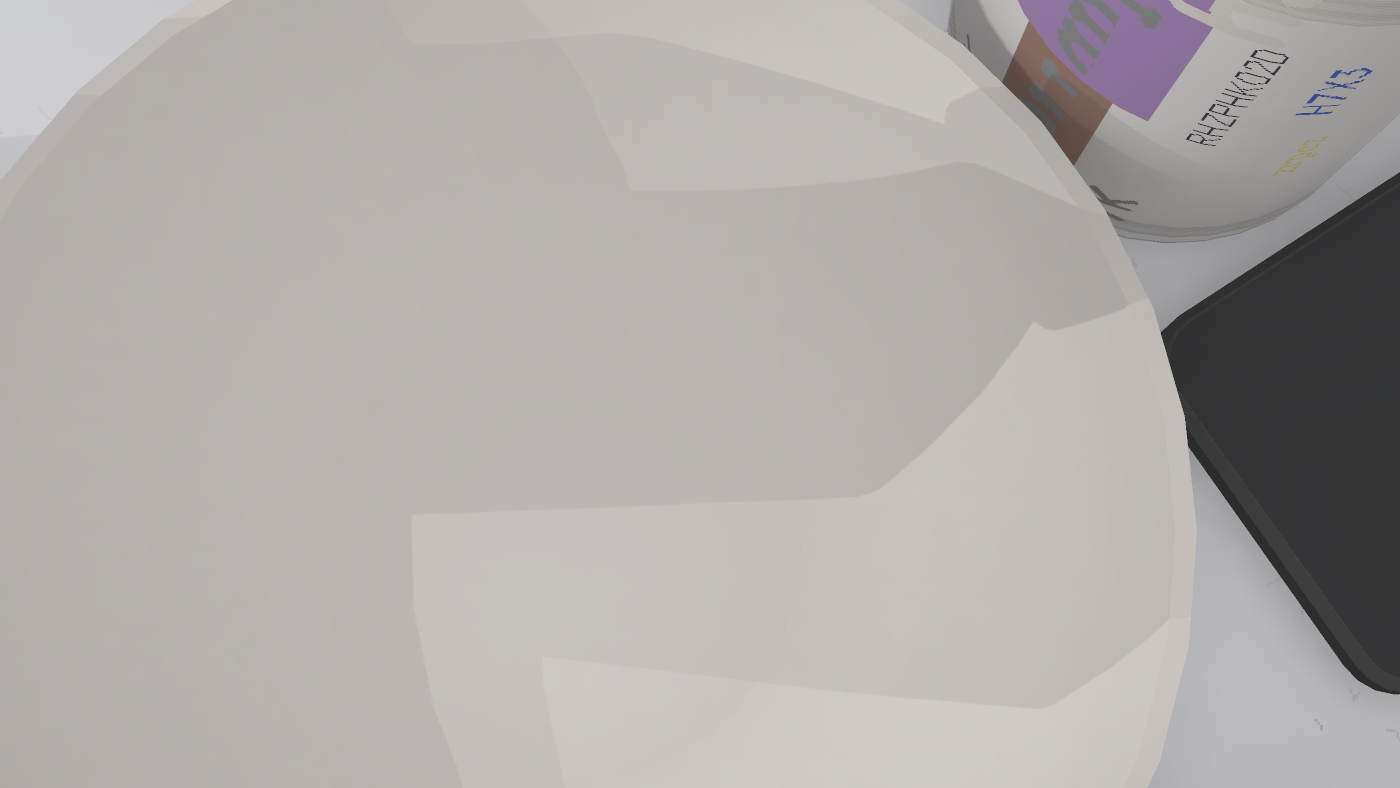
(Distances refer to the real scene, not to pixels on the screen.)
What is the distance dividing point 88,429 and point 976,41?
15.2 cm

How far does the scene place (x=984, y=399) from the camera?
28.2cm

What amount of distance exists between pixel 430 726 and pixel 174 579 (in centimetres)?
4.7

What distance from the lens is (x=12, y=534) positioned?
269 millimetres

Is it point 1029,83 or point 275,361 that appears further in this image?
point 275,361

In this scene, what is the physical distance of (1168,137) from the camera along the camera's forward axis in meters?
0.26

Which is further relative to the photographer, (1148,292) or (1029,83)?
(1148,292)

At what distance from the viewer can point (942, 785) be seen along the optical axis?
0.887ft

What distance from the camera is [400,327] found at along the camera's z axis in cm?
29.9

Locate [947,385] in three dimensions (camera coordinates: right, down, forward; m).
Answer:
(0.039, -0.001, 0.286)

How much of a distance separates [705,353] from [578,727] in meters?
0.06

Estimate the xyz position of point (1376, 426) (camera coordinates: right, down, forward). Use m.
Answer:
(0.109, 0.005, 0.291)

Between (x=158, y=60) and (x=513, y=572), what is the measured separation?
9.6 centimetres

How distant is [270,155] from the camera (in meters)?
0.29

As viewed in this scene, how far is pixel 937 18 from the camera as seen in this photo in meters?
0.31

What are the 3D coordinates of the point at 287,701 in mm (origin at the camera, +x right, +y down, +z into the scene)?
(-66, 49, 287)

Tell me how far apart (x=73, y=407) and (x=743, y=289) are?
0.11 metres

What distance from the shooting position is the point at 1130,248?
12.03 inches

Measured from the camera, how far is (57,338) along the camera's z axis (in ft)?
0.90

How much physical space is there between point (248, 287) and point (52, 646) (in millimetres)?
64
